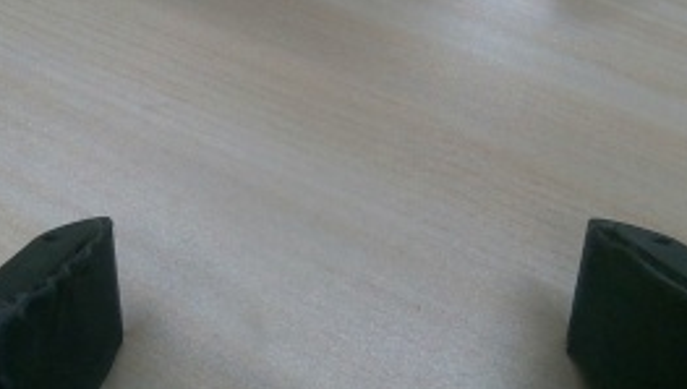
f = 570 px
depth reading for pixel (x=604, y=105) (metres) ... 0.132
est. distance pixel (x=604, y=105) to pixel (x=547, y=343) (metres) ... 0.058
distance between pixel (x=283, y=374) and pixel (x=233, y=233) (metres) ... 0.029
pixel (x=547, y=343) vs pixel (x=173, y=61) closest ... pixel (x=547, y=343)
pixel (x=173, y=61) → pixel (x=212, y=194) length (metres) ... 0.038
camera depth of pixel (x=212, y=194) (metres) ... 0.114
